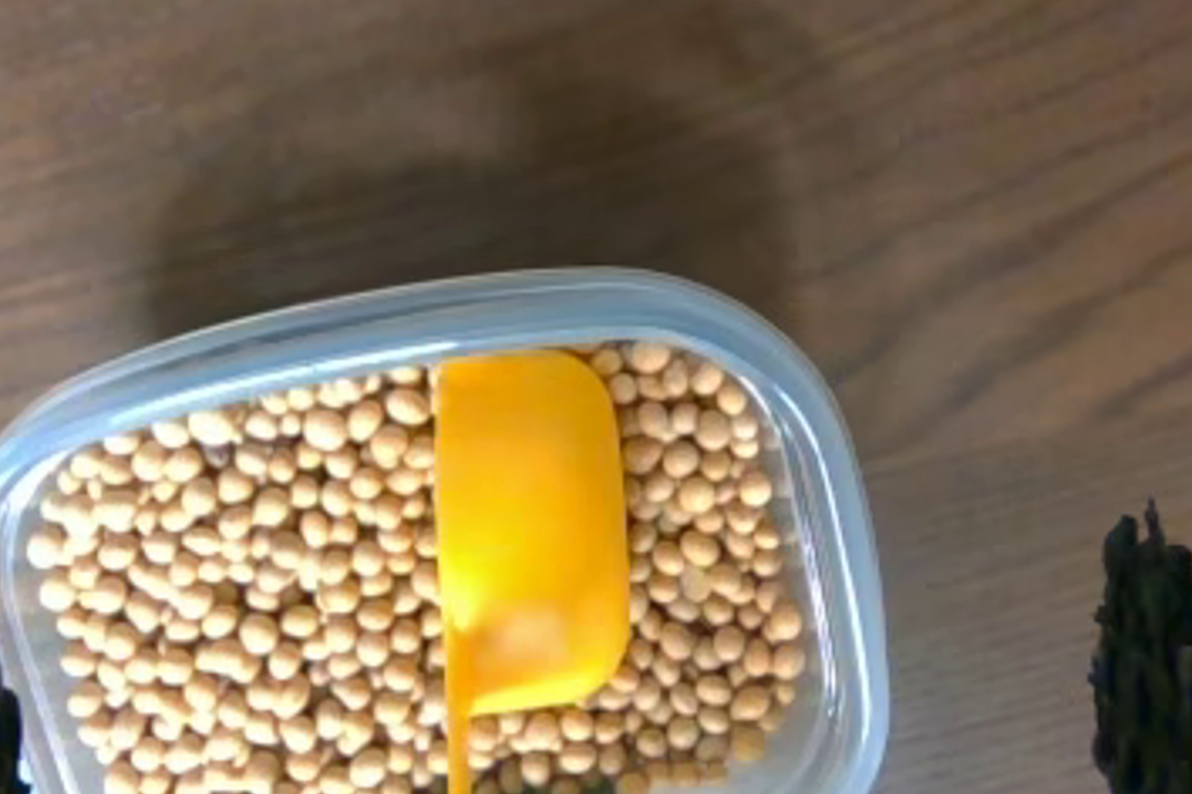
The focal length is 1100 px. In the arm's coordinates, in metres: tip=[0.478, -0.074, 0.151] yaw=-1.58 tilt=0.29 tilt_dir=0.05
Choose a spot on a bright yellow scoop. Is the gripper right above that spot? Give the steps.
Bright yellow scoop: at (526, 445)
Where the gripper would land: (524, 408)
Gap right in the picture ≈ 0.001 m
Gap up in the picture ≈ -0.006 m
Picture right, in the arm's axes = (cos(yaw), sin(yaw)) = (cos(-1.58), sin(-1.58)) = (-0.009, -1.000)
Picture up, in the arm's axes = (-sin(yaw), cos(yaw)) = (1.000, -0.009)
Move = gap right * picture right + gap up * picture up = 0.001 * (-0.009, -1.000) + (-0.006) * (1.000, -0.009) = (-0.006, -0.001) m
Goal = tip + move = (0.478, -0.074) + (-0.006, -0.001) = (0.472, -0.075) m
Length of the move = sqrt((-0.006)^2 + (-0.001)^2) = 0.006 m
Lined up (within 0.02 m)? 0.006 < 0.02, so yes
